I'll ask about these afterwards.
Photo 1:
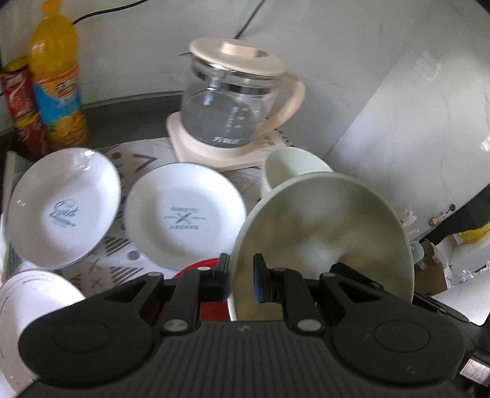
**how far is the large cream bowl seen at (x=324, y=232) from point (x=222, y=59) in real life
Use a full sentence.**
A string stretched from point (x=222, y=59) to the large cream bowl seen at (x=324, y=232) would measure 25.0 centimeters.

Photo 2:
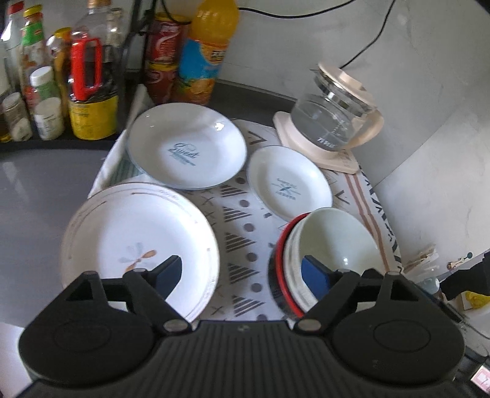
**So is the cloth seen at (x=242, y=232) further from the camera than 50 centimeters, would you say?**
no

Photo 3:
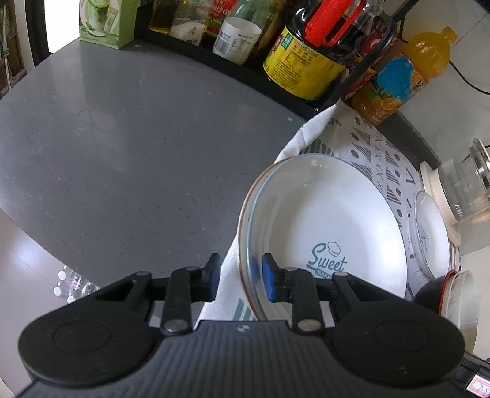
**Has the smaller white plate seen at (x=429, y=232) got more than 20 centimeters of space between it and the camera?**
yes

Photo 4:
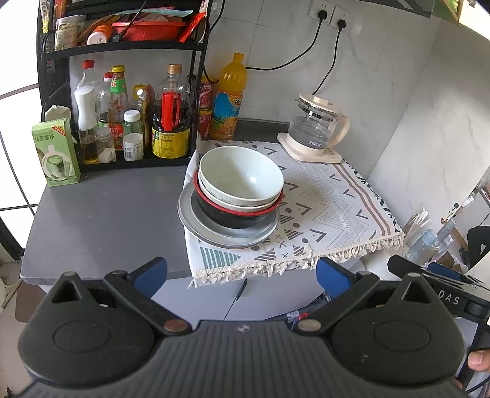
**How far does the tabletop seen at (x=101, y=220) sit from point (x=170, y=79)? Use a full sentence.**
The Euclidean distance from point (x=170, y=79) to the tabletop seen at (x=101, y=220) measures 34.7 centimeters.

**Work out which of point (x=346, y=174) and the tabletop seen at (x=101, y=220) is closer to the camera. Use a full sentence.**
From the camera's viewpoint, the closer of point (x=346, y=174) and the tabletop seen at (x=101, y=220) is the tabletop seen at (x=101, y=220).

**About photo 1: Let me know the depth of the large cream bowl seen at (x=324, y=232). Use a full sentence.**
Looking through the camera, the large cream bowl seen at (x=324, y=232) is about 18.9 centimeters away.

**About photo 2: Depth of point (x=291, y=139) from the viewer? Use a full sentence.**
Seen from the camera, point (x=291, y=139) lies at a depth of 48.1 centimeters.

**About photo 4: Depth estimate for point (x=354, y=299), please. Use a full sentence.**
Point (x=354, y=299) has a depth from the camera of 7.2 centimeters.

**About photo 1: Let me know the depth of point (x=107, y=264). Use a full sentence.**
The picture puts point (x=107, y=264) at a depth of 26.7 centimeters.

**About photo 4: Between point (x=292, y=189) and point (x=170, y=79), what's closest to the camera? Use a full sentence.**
Comparing point (x=292, y=189) and point (x=170, y=79), the smaller distance from the camera belongs to point (x=170, y=79).

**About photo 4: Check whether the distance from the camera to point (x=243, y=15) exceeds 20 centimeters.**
yes

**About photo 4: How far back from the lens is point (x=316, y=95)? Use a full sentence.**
The distance from the camera to point (x=316, y=95) is 78.6 centimeters.

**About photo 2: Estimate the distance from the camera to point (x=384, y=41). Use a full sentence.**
The camera sees point (x=384, y=41) at a depth of 39.1 centimeters.

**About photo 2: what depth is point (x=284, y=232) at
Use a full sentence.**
The camera is separated from point (x=284, y=232) by 27.7 centimeters.

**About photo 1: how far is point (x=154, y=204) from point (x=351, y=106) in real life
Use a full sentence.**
Point (x=351, y=106) and point (x=154, y=204) sit about 84.6 centimeters from each other.

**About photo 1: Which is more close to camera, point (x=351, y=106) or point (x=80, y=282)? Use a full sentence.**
Out of point (x=351, y=106) and point (x=80, y=282), closest to the camera is point (x=80, y=282).

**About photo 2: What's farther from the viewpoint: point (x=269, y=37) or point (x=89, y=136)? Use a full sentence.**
Of point (x=269, y=37) and point (x=89, y=136), the camera is farther from point (x=269, y=37).

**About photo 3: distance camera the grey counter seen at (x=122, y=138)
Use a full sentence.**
The grey counter seen at (x=122, y=138) sits 19.9 centimeters from the camera.

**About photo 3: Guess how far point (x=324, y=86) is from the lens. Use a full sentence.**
The camera's distance to point (x=324, y=86) comes out to 26.7 centimeters.

